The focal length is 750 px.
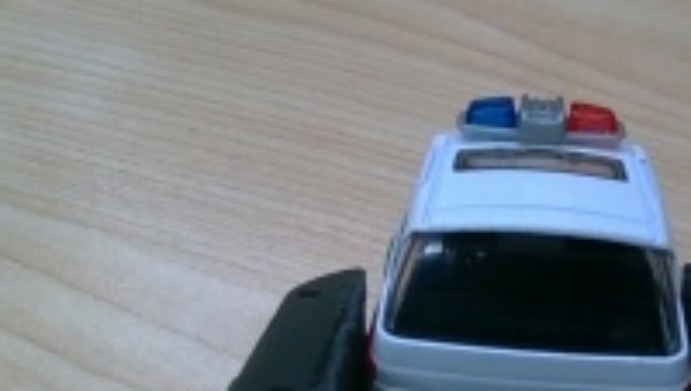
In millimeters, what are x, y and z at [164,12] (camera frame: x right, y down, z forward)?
(-45, -46, 206)

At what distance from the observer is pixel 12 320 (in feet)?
0.469

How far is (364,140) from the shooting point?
0.548ft

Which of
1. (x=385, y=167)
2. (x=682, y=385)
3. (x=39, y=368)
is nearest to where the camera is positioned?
(x=682, y=385)

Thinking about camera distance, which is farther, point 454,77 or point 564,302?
point 454,77

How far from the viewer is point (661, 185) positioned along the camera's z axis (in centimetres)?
15.0

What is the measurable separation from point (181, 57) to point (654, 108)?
11.3 cm

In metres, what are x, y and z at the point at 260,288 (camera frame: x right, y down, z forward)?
(-0.015, 0.017, 0.142)

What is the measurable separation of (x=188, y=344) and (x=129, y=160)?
50 millimetres

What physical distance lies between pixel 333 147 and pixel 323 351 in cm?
9.1

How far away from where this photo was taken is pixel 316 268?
14.4 cm

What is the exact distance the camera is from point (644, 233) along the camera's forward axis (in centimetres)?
7.8

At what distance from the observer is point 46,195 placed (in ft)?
0.539

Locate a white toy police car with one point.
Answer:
(533,205)

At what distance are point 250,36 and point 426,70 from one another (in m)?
0.046

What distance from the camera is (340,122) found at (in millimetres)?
171

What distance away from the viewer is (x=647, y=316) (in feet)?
0.249

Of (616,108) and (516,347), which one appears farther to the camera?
(616,108)
